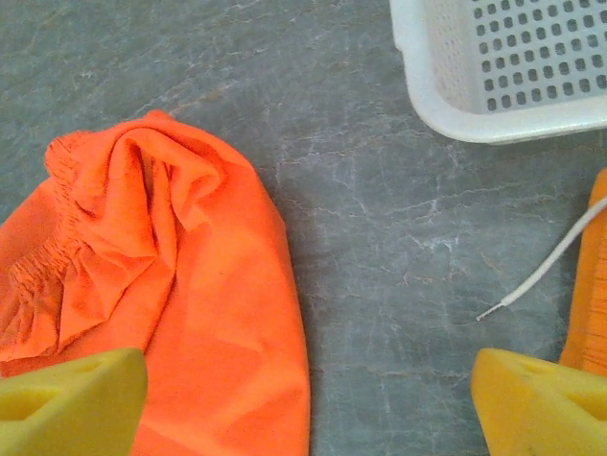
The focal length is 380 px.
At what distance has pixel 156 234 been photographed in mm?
325

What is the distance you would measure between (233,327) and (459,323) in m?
0.160

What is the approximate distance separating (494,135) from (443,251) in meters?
0.113

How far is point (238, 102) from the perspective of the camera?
1.220 ft

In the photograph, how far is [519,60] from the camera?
269 mm

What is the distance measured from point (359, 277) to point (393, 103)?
0.146 metres

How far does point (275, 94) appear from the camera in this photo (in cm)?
35.5

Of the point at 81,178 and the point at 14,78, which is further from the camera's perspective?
the point at 14,78

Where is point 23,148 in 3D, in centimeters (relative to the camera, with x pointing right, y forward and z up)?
(-37.6, 50.3, 10.7)

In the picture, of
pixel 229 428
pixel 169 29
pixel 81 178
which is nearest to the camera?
pixel 229 428

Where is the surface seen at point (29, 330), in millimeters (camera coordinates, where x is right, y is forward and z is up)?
(-259, 354, -97)

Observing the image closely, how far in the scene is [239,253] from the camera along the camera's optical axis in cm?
26.9

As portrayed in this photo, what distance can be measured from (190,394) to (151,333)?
80 millimetres

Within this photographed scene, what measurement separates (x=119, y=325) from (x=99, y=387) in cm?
30.4

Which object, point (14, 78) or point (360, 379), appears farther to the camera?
point (14, 78)

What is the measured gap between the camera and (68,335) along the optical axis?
0.351 meters

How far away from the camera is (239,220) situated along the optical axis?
0.879ft

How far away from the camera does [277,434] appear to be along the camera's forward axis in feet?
0.877

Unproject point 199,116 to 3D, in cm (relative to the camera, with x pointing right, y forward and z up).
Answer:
(-10.7, 38.8, 11.5)

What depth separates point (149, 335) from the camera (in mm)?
341

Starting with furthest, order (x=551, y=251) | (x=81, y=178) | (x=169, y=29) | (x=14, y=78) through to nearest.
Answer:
(x=14, y=78)
(x=169, y=29)
(x=81, y=178)
(x=551, y=251)

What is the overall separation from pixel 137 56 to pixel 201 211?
290 mm
